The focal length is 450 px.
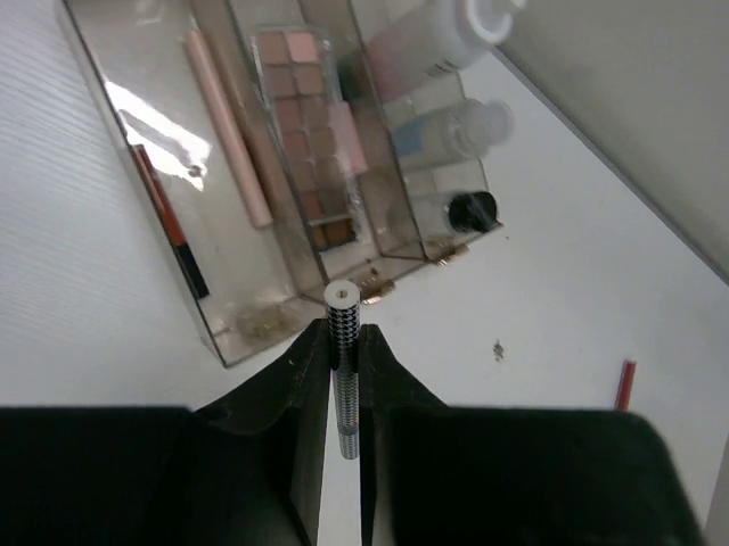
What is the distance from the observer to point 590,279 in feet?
1.72

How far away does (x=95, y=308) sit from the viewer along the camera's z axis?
0.27m

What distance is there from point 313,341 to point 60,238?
0.725 ft

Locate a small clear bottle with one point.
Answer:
(449, 125)

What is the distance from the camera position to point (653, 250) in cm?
59.1

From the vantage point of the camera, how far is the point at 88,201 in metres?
0.27

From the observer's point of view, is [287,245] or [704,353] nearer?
[287,245]

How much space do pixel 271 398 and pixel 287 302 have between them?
9.78 inches

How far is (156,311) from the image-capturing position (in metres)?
0.29

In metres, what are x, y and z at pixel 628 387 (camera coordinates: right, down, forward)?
(0.346, 0.139, 0.570)

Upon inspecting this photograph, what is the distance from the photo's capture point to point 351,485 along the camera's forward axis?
1.235 feet

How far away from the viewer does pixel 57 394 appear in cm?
26.6

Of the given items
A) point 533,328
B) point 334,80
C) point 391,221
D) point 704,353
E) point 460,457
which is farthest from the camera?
point 704,353

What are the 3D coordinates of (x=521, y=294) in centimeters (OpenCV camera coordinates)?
(16.9, 1.5, 46.6)

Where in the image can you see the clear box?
(137,137)

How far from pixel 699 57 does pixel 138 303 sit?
486 millimetres

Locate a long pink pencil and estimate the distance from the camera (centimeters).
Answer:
(228, 131), 29.7 centimeters

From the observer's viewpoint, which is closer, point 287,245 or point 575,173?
point 287,245

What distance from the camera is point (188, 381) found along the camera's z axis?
304mm

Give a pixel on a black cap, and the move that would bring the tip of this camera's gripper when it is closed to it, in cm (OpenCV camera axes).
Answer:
(471, 211), offset (8.1, -6.4, 15.3)

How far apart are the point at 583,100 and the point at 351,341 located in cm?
46.9

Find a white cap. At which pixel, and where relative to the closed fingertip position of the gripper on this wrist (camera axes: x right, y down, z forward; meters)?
(461, 31), offset (0.060, -0.150, 0.087)
